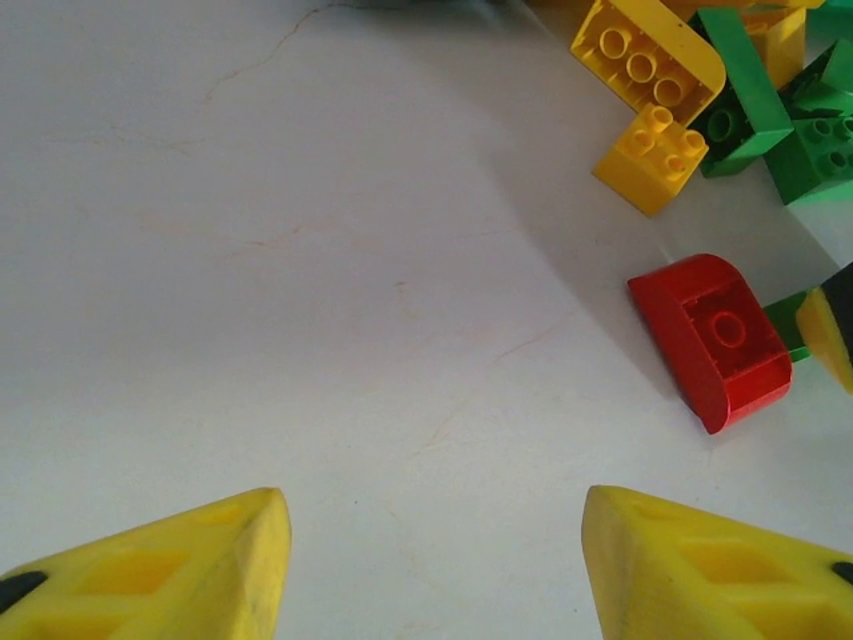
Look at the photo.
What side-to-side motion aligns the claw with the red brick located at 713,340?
right 3.9 in
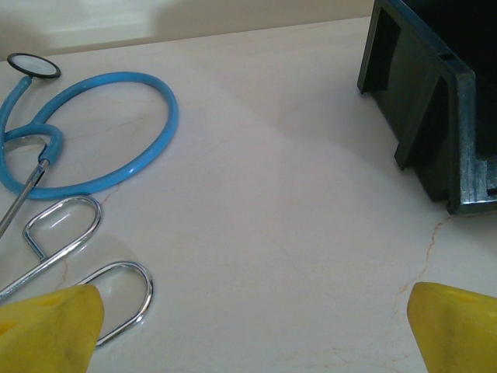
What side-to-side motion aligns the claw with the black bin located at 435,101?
right 3.8 in
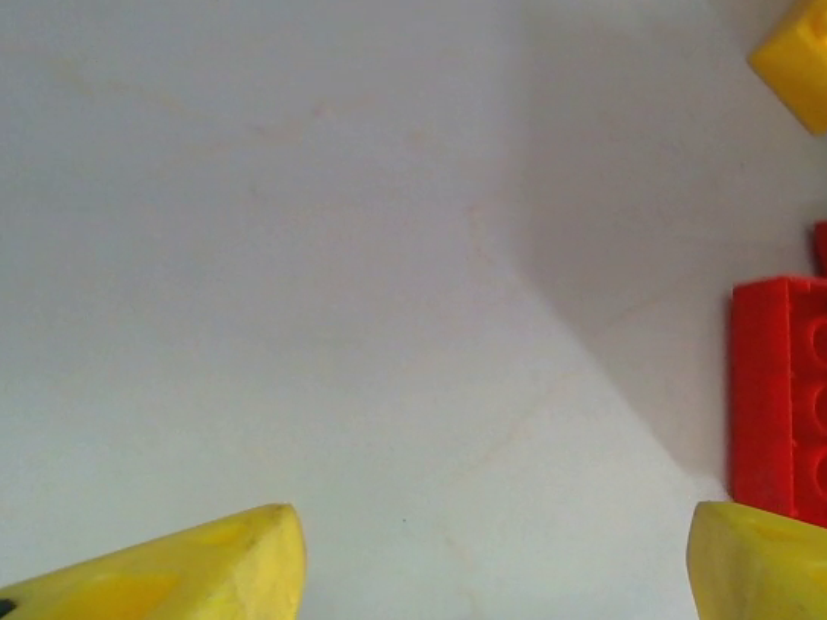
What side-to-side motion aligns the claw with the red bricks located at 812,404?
right 3.1 in
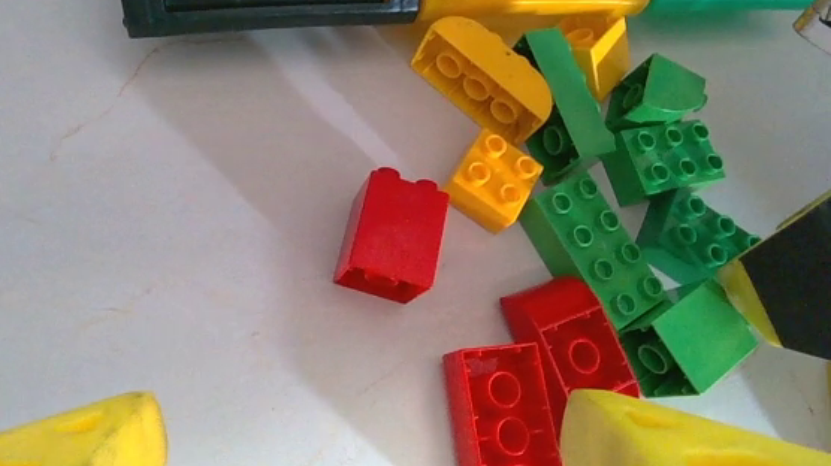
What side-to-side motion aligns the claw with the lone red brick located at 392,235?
right 0.5 in
